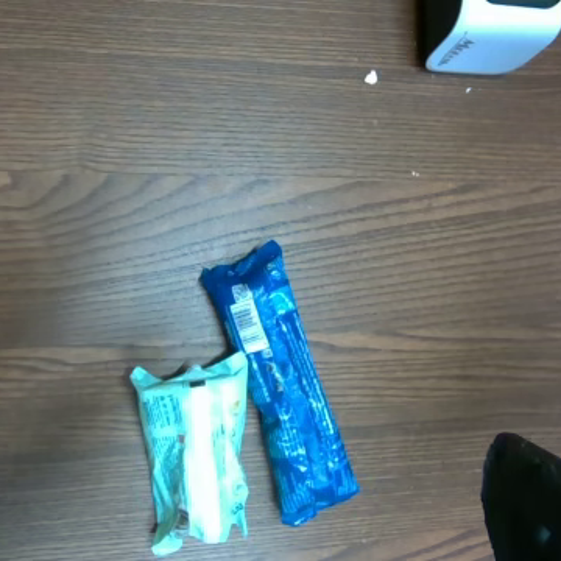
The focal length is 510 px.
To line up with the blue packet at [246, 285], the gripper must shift right.
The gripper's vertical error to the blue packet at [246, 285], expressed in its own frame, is 0.085 meters down.
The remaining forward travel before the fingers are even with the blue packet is 0.244 meters.
